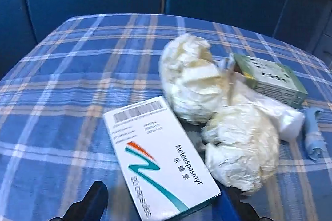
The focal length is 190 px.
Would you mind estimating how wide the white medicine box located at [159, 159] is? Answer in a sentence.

The width across the white medicine box located at [159, 159] works out to 1.9 in.

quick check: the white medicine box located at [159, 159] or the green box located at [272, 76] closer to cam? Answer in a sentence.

Between the white medicine box located at [159, 159] and the green box located at [272, 76], the one that comes first in depth is the white medicine box.

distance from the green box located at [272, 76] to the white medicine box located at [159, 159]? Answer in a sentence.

A string stretched from the green box located at [272, 76] to the white medicine box located at [159, 159] would measure 5.6 in.

